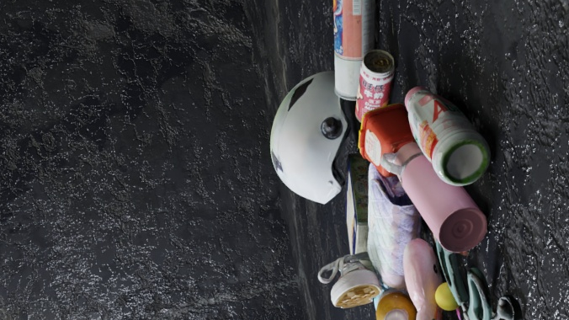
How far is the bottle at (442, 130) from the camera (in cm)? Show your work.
Opposite edges: (407, 93), (479, 178)
Real span parallel to the image plane ≈ 13.9 cm
Span in pixels = √((479 − 407)² + (178 − 93)²) = 111 px
Focal length ≈ 770 px
Distance from the camera = focal length × real span ÷ span in pixels = 770 × 13.9 ÷ 111 = 96.4 cm
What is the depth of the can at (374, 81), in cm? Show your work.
Opposite edges: (371, 50), (361, 122)
Real span parallel to the image plane ≈ 11.7 cm
Span in pixels = √((371 − 361)² + (122 − 50)²) = 73 px
Distance from the camera = focal length × real span ÷ span in pixels = 770 × 11.7 ÷ 73 = 123.4 cm
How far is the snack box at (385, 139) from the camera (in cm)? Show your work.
Opposite edges: (375, 109), (398, 175)
Real span parallel to the image plane ≈ 10.6 cm
Span in pixels = √((398 − 375)² + (175 − 109)²) = 70 px
Distance from the camera = focal length × real span ÷ span in pixels = 770 × 10.6 ÷ 70 = 116.6 cm
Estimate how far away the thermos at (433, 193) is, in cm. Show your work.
Opposite edges: (401, 147), (475, 246)
Real span parallel to the image plane ≈ 16.2 cm
Span in pixels = √((475 − 401)² + (246 − 147)²) = 124 px
Distance from the camera = focal length × real span ÷ span in pixels = 770 × 16.2 ÷ 124 = 100.6 cm
